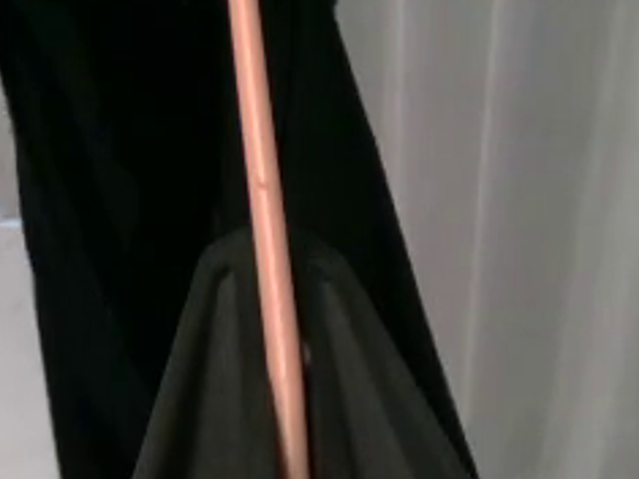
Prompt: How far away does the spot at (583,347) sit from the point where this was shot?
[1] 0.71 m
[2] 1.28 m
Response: 2

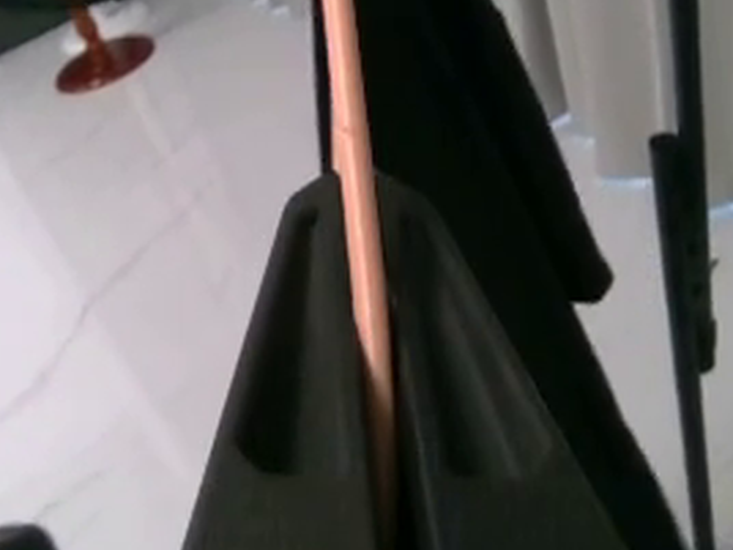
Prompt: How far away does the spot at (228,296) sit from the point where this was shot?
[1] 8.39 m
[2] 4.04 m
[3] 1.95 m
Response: 3

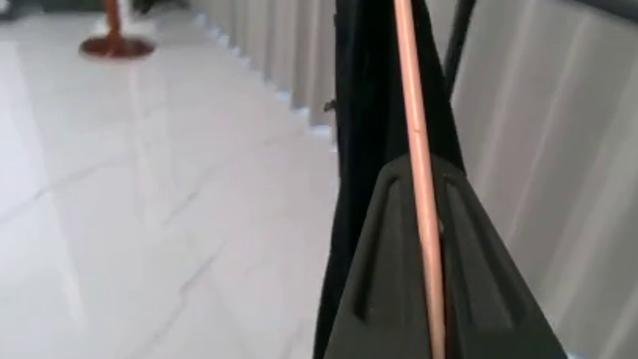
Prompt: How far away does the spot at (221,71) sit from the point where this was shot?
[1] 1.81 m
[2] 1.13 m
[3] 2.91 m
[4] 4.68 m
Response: 3

